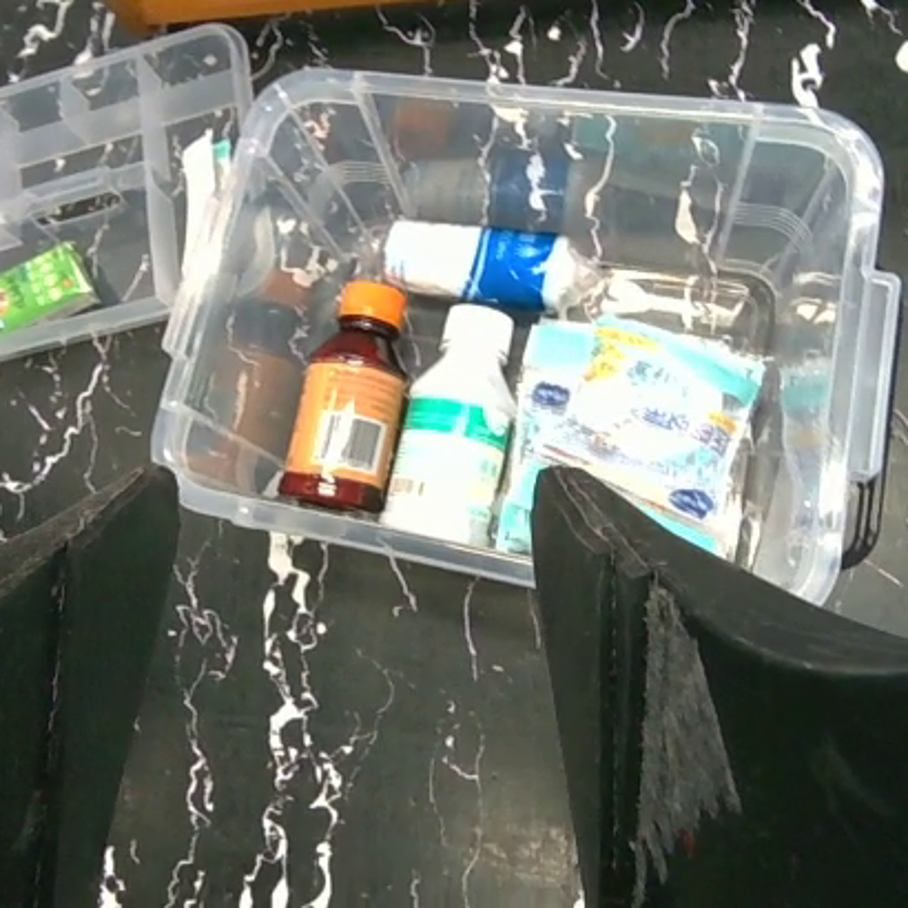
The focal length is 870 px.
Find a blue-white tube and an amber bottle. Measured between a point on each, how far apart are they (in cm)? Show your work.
Blue-white tube: at (483, 262), depth ~ 38.2 cm
Amber bottle: at (346, 399), depth ~ 36.3 cm
Difference in the image plane ~ 8.4 cm
Depth difference = 38.2 - 36.3 = 1.9 cm
Distance = sqrt(difference in the image plane**2 + depth difference**2) = sqrt(8.4**2 + 1.9**2) = 8.6 cm
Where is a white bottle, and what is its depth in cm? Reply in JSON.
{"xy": [455, 419], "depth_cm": 35.0}
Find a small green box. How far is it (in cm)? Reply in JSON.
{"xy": [29, 289], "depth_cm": 43.9}
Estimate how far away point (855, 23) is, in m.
0.41
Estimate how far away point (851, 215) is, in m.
0.26
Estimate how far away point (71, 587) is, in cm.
9.8
